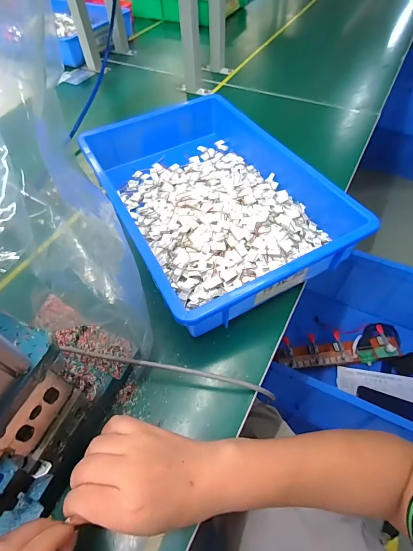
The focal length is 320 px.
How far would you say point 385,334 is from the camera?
886mm

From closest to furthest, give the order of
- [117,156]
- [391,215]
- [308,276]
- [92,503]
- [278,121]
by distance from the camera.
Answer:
[92,503]
[308,276]
[117,156]
[391,215]
[278,121]

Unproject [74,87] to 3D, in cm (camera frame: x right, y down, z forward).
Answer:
(-35.3, -50.2, 84.4)

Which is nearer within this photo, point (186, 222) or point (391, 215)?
point (186, 222)

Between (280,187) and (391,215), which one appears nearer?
(280,187)

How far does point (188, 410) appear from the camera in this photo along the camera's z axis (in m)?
0.354

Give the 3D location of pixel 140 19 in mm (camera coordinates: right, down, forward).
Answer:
(-230, -894, 1103)

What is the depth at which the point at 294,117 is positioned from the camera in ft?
5.600

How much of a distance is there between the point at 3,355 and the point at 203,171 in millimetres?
473

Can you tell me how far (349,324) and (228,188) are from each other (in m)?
0.678

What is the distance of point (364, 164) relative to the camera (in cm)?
165.2

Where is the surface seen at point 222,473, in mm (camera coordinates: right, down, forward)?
(14, 177, 282)

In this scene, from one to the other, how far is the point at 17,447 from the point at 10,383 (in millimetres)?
73

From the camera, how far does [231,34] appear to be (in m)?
1.141

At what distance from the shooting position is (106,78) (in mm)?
860

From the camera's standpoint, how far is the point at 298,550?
42.3cm

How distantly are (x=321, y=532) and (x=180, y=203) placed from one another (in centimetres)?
51.4

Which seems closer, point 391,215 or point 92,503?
point 92,503

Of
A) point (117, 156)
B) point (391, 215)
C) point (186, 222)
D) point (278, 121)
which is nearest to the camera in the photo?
point (186, 222)

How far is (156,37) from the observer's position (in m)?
1.095

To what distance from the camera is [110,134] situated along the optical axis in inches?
22.81

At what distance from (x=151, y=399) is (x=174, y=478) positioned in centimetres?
10.8
